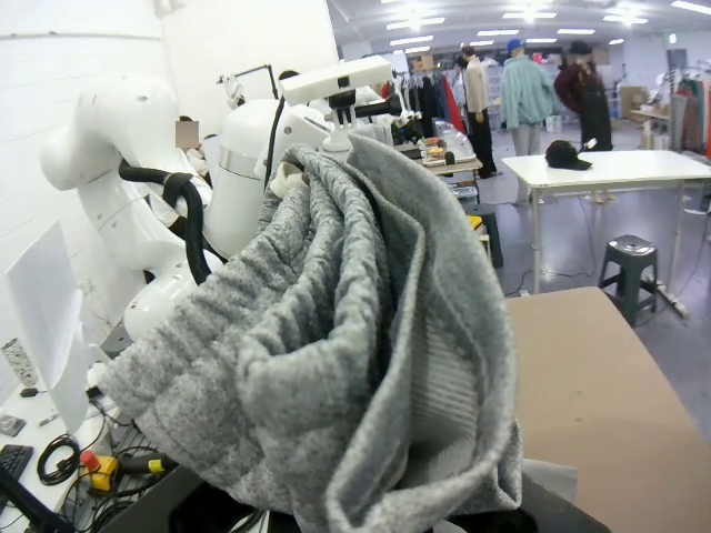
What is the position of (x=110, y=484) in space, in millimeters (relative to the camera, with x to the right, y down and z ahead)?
(-534, 447, 671)

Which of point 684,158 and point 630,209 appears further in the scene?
point 630,209

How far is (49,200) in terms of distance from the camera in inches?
91.86

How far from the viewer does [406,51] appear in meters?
5.91

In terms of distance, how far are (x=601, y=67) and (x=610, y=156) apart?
501.1 centimetres

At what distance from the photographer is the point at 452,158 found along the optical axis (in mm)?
2183

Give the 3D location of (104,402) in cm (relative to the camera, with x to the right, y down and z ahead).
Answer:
(-66.1, 32.6, 87.3)

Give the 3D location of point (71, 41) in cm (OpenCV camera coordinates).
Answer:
(-244.0, -202.2, 235.6)

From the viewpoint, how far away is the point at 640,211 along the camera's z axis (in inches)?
126.54

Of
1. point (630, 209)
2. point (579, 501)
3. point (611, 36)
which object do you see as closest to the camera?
point (579, 501)

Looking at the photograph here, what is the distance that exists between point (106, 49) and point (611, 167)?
415.5 cm

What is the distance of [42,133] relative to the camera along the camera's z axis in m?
2.22

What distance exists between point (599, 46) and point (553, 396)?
6.97m

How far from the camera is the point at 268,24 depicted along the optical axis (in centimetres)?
358.5

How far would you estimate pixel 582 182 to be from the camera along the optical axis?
1.55 m

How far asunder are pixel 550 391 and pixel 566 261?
2.49 meters

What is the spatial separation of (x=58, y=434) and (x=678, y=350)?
260.2 cm

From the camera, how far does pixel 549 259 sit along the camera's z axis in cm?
282.4

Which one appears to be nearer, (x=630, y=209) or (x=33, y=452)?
(x=33, y=452)

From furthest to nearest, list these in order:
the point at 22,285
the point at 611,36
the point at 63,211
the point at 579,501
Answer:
the point at 611,36 > the point at 63,211 > the point at 22,285 > the point at 579,501

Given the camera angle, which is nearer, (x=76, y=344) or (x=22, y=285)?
(x=22, y=285)

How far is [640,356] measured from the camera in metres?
0.58

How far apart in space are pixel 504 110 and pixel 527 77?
41.3 centimetres
